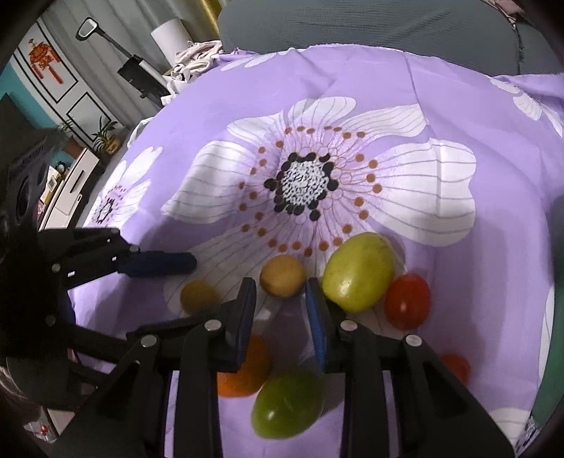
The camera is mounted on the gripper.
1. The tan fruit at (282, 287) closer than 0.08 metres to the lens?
No.
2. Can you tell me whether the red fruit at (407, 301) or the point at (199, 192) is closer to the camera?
red fruit at (407, 301)
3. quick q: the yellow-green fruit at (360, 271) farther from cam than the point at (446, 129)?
No.
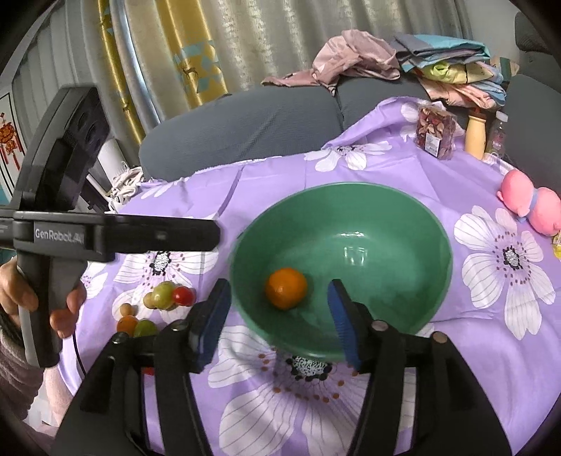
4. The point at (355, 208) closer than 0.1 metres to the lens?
No.
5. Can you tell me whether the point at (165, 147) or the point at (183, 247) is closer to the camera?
point at (183, 247)
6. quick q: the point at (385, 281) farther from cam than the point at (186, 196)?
No.
